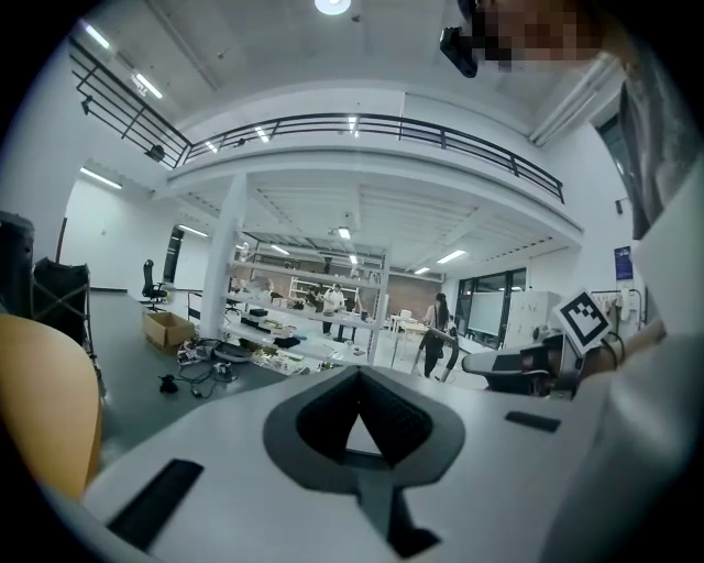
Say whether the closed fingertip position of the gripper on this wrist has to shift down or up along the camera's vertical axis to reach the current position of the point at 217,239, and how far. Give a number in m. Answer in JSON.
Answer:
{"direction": "up", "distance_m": 0.617}

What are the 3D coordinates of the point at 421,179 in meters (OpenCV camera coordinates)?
(0.728, -1.138, 1.573)

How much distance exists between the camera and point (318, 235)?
1.723 m

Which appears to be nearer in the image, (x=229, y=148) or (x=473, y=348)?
(x=229, y=148)

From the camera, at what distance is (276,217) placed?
133.21 inches

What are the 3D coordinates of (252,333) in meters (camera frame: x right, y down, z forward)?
(-1.263, 0.617, 1.814)

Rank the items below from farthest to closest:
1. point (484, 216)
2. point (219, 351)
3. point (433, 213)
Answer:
1. point (433, 213)
2. point (484, 216)
3. point (219, 351)

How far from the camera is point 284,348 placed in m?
1.637

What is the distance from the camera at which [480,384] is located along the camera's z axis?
2375mm

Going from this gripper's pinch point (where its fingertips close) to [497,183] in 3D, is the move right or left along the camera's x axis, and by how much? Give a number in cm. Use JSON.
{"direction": "right", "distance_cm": 175.4}

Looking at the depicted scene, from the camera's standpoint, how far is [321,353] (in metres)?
1.706

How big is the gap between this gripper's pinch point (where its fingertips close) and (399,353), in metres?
4.280

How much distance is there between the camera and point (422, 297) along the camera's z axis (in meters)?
6.096

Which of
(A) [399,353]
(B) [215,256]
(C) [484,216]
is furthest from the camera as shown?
(A) [399,353]

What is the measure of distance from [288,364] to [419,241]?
12.332ft

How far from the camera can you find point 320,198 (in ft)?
9.073

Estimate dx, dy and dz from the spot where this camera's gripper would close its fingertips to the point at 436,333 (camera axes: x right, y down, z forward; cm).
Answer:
(56.1, 29.9, 96.6)

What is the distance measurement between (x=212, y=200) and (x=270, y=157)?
2.728 metres

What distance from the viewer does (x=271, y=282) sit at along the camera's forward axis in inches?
83.98

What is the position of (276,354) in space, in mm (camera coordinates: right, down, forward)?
(-1148, 1041, 2197)

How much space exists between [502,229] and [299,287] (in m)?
7.022

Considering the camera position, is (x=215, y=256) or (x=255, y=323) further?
(x=255, y=323)

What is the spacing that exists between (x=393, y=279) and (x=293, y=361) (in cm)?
491.9

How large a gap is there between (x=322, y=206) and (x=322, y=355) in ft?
8.750

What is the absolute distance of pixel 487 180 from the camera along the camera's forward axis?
4.965 feet

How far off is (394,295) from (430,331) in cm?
511.4

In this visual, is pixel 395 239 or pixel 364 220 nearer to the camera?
pixel 364 220
